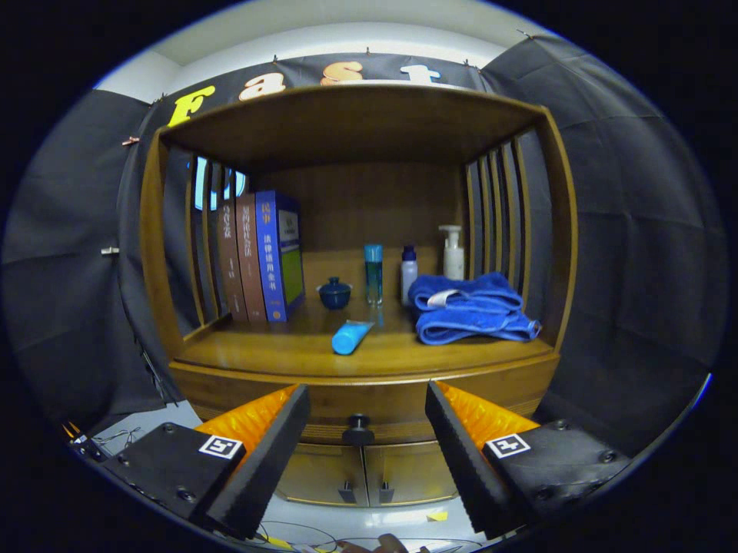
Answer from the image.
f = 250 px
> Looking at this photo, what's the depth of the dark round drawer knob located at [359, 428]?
Depth: 23.0 centimeters.
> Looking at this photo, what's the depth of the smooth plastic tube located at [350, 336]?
Depth: 31.1 centimeters.
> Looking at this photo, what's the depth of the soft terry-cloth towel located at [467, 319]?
Depth: 30.3 centimeters.
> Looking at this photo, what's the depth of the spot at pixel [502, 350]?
Depth: 27.5 centimeters.
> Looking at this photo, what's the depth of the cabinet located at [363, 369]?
Depth: 26.8 centimeters.
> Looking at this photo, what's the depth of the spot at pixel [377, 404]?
Depth: 24.3 centimeters.
